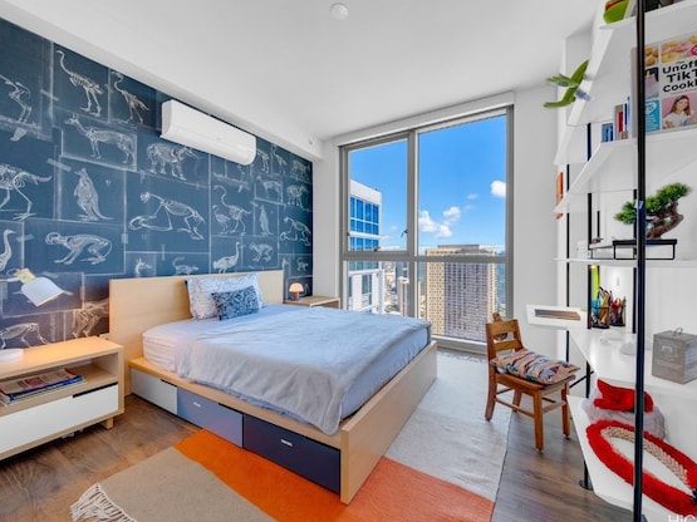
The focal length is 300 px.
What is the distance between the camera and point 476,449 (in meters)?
1.80

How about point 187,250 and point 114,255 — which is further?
point 187,250

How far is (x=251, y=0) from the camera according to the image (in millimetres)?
2150

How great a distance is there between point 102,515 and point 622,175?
2.79m

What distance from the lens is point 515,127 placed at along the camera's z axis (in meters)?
3.14

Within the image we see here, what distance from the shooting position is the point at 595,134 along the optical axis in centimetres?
156

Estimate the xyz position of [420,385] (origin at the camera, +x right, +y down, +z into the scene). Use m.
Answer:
(0.59, 1.00, 2.37)

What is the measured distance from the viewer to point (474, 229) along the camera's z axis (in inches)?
140

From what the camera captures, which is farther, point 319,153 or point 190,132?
point 319,153

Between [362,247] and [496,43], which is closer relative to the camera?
[496,43]

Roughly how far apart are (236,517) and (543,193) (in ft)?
11.6

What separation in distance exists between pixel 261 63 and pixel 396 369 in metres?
2.91

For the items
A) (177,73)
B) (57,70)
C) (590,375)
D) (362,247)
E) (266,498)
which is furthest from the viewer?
(362,247)

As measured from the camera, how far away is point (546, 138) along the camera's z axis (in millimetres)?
2970

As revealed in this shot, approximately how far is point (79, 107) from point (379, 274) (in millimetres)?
3502

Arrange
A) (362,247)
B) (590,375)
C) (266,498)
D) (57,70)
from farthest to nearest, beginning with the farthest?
1. (362,247)
2. (57,70)
3. (590,375)
4. (266,498)

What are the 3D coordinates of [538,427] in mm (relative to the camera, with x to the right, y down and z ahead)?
(1140, 993, 1714)

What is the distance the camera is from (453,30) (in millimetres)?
2290

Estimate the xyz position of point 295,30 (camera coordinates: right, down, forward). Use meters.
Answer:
(-0.40, -1.81, 2.40)

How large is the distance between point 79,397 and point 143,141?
82.1 inches

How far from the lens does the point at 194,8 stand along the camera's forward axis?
2.24m

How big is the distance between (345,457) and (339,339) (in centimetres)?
79

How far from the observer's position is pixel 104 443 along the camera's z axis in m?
2.00
